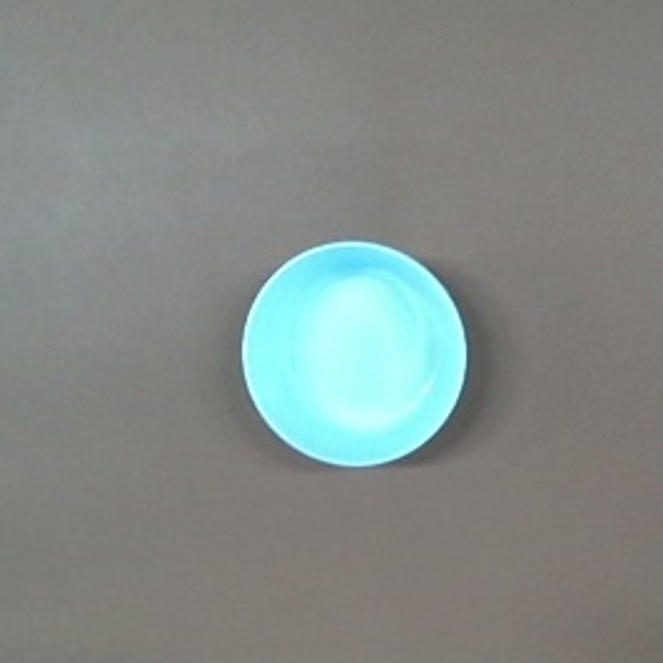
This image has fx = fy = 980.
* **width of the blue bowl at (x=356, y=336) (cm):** 12.2
